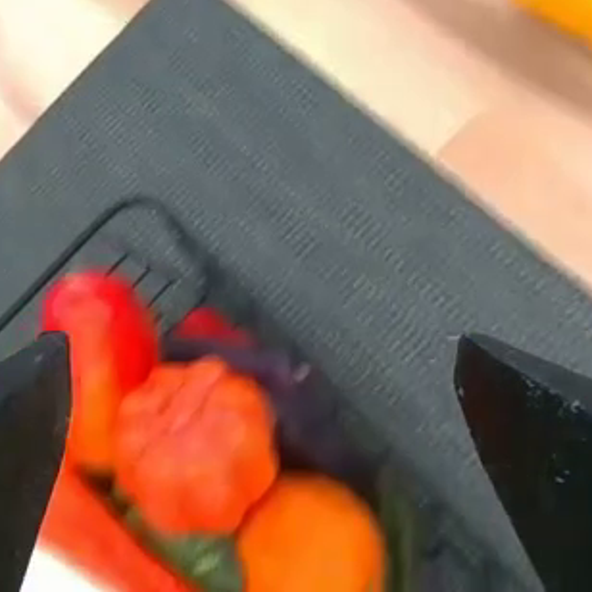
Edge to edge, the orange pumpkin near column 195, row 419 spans 6.9 centimeters.
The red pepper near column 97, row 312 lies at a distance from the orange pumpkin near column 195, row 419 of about 7.2 centimeters.
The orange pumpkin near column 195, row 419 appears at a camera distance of 26.7 centimeters.
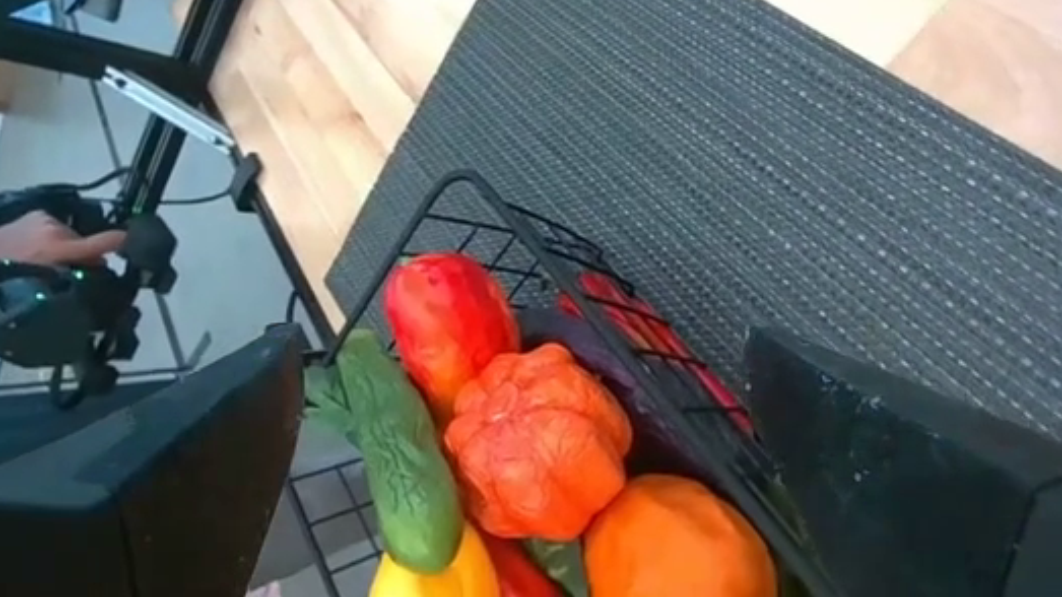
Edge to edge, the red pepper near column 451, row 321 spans 5.7 centimeters.
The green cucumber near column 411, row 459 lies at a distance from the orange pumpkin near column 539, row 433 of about 5.2 centimeters.
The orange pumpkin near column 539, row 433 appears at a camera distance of 25.5 centimeters.
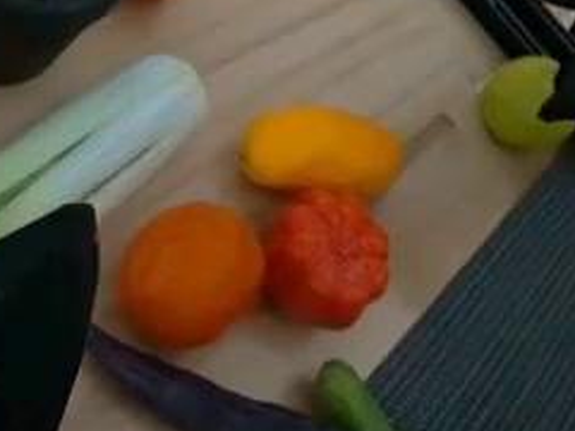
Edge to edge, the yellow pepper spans 4.9 centimeters.
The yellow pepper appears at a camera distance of 46.9 centimeters.
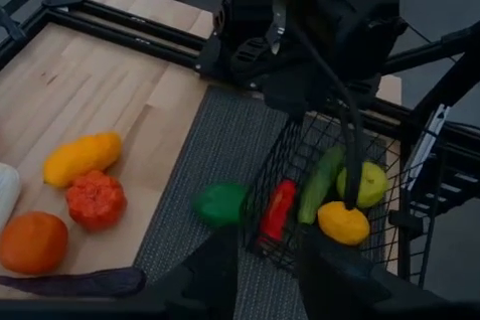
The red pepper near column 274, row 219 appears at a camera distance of 47.3 centimeters.
